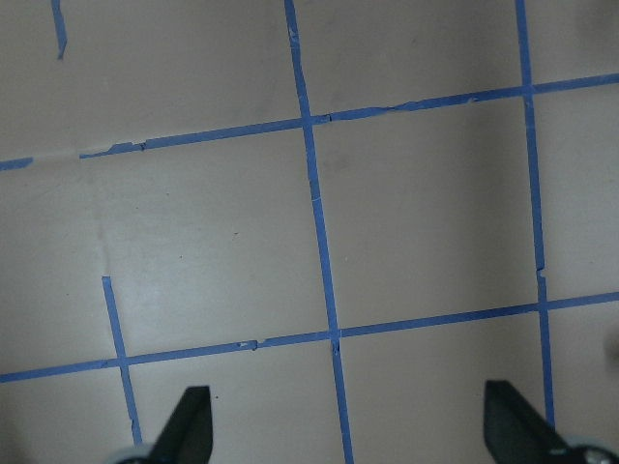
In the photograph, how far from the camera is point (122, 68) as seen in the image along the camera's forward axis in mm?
476

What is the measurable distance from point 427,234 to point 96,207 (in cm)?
36.9

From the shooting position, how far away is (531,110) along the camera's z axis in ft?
1.581

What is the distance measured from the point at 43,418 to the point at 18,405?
32mm

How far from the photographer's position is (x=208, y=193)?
493 mm

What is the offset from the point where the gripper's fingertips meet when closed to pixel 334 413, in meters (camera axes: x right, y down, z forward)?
(0.012, 0.157, 0.367)

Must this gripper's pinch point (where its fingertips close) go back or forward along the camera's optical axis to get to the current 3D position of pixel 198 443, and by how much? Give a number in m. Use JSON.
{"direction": "back", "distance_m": 0.031}

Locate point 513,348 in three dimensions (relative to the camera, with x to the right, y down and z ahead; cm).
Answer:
(22.8, 13.8, 51.6)

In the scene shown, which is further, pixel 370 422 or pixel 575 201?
pixel 370 422

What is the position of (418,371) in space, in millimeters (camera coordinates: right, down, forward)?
(120, 166, 519)

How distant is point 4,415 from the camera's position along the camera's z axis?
0.526 metres

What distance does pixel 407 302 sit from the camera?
0.509 metres

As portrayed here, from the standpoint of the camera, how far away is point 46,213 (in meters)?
0.495

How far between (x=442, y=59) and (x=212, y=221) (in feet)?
0.998

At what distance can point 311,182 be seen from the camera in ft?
1.613

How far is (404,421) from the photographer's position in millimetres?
527

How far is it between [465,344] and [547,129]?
25.6 cm

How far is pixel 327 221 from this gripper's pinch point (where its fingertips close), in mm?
344

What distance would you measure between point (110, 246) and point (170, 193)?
91 millimetres

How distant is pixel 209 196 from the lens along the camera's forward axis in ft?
1.619

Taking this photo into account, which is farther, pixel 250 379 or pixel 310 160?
pixel 250 379

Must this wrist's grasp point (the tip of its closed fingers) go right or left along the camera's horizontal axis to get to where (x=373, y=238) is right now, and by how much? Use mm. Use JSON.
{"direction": "right", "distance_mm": 55}

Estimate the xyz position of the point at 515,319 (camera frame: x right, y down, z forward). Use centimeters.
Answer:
(22.9, 10.4, 51.1)

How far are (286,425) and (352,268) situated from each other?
20.5cm

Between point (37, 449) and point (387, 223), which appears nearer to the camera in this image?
point (387, 223)
